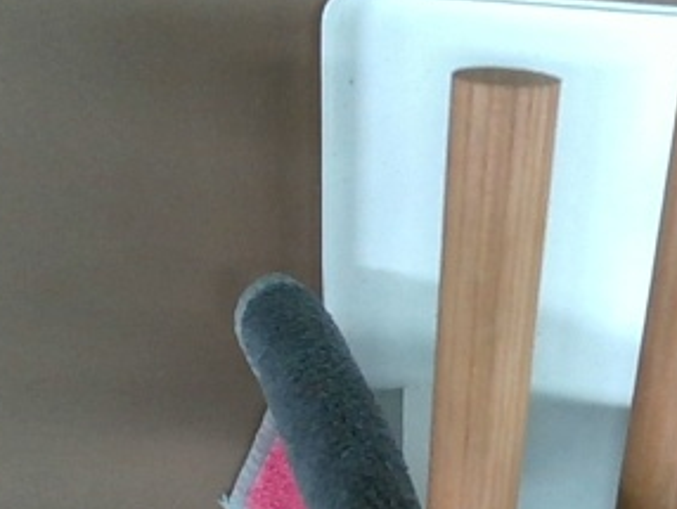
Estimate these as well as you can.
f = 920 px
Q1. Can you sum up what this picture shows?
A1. A fuzzy dark grey rod-shaped object lies over a bit of pink material, beside wooden cylinders on a pale surface with rounded corners, with a plain brown area to the left.

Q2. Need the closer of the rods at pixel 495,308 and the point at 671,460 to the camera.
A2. rods at pixel 495,308

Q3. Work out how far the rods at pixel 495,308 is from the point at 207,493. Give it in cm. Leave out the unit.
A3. 19.7

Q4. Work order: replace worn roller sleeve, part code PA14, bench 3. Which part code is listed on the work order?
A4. PA14

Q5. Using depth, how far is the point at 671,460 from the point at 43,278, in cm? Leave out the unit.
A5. 18.6

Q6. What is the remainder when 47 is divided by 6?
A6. The remainder is 5.

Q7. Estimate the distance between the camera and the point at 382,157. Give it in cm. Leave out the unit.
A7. 24.9

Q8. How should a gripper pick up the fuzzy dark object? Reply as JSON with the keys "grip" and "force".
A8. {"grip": "close across its narrow width", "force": "gentle"}

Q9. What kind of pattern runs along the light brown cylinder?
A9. Lengthwise wood grain

